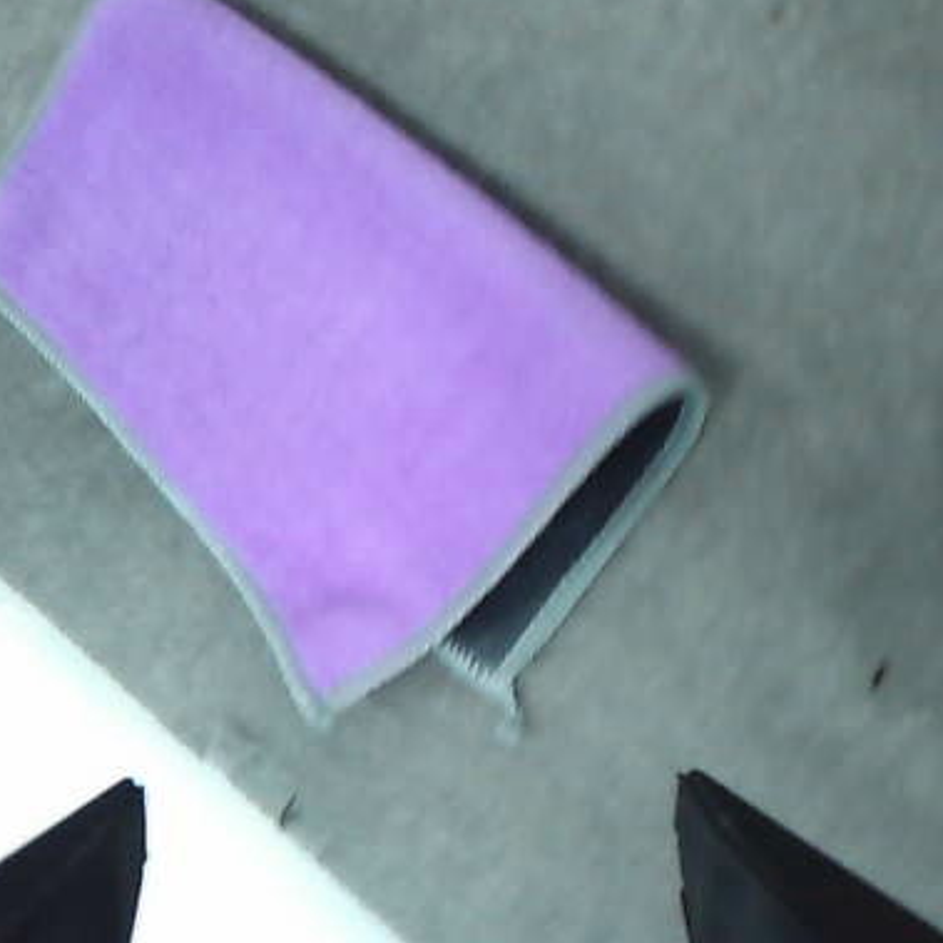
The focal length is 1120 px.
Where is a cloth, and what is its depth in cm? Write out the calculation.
Pixel: (371, 386)
Edge pixels: (177, 507), (442, 164)
Apparent span = sqrt((442 - 177)**2 + (507 - 164)**2) = 433 px
Real span ~ 12.4 cm
Depth = focal length * real span / apparent span = 1120 * 12.4 / 433 = 32.1 cm
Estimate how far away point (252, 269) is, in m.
0.330
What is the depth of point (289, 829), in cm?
31.5
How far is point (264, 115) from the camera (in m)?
0.325
